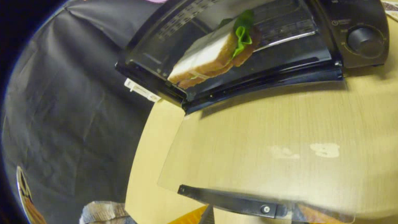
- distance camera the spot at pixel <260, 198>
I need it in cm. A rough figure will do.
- About 15 cm.
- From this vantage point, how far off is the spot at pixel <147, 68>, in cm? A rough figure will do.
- About 26 cm.
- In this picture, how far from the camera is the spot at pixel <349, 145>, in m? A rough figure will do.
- About 0.11 m.
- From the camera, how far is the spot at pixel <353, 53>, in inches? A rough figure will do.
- About 4 in.
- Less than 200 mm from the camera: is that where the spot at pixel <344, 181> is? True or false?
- True.
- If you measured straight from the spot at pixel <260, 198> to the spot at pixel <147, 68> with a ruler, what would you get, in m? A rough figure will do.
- About 0.27 m.
